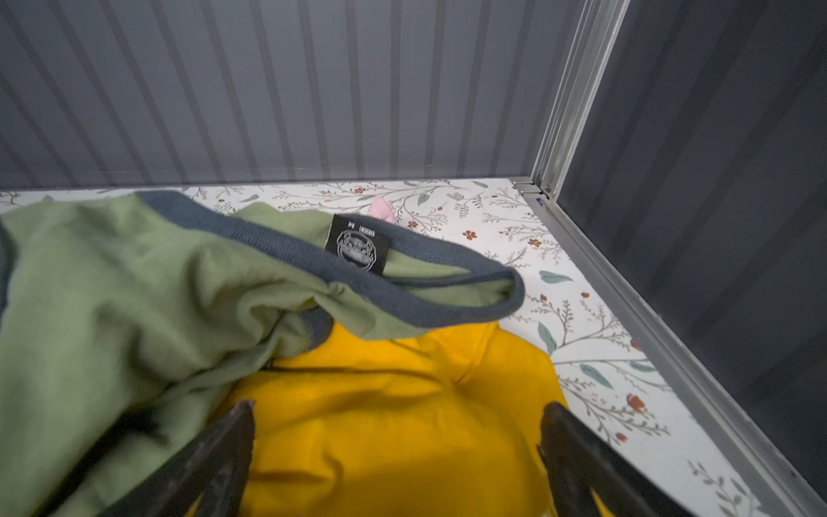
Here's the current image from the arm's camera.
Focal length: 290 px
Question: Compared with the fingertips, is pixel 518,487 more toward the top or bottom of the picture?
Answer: Pixel 518,487 is nearer the bottom of the picture than the fingertips.

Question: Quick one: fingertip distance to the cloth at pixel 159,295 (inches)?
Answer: The gap from the gripper tips to the cloth at pixel 159,295 is around 3.4 inches.

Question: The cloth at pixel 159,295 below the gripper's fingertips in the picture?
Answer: No.

